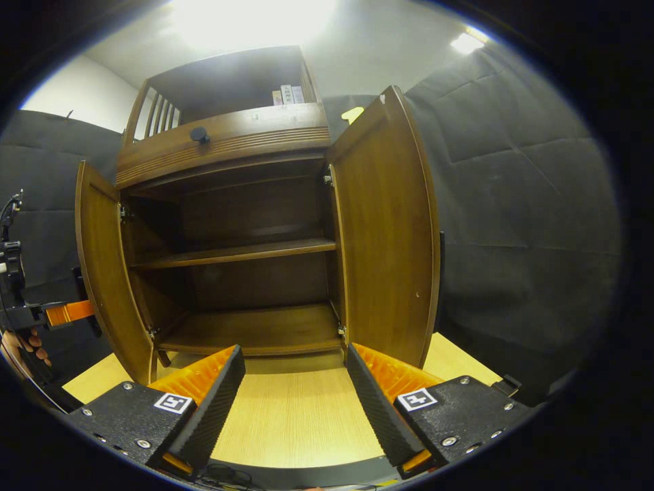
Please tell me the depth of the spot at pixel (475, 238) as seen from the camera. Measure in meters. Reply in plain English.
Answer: In camera coordinates, the spot at pixel (475, 238) has a depth of 0.714 meters.
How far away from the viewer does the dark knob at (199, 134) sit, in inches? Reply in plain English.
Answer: From the viewpoint of this photo, the dark knob at (199, 134) is 13.0 inches away.
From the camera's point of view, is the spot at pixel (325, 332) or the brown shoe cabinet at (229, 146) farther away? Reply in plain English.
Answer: Of the two, the brown shoe cabinet at (229, 146) and the spot at pixel (325, 332), the farther is the spot at pixel (325, 332).
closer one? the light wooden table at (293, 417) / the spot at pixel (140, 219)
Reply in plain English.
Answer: Looking at the light wooden table at (293, 417) and the spot at pixel (140, 219), the camera sits closer to the light wooden table at (293, 417).
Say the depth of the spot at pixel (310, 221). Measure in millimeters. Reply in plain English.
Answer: Relative to the camera, the spot at pixel (310, 221) sits at a depth of 753 millimeters.
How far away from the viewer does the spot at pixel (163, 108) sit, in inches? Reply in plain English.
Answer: In camera coordinates, the spot at pixel (163, 108) has a depth of 18.6 inches.
